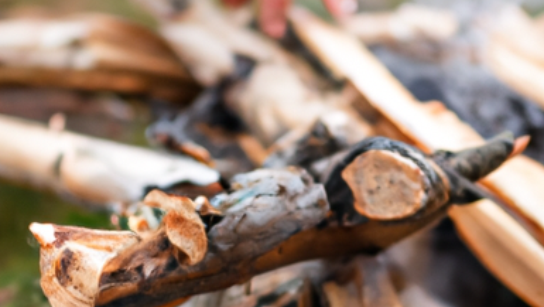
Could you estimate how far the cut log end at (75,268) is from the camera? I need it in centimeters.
The depth is 38.9 cm.

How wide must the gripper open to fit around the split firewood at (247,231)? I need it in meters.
It's about 0.057 m across.

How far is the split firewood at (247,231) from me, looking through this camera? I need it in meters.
0.427 m.

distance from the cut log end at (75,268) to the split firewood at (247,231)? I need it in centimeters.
I get 10.2 cm.

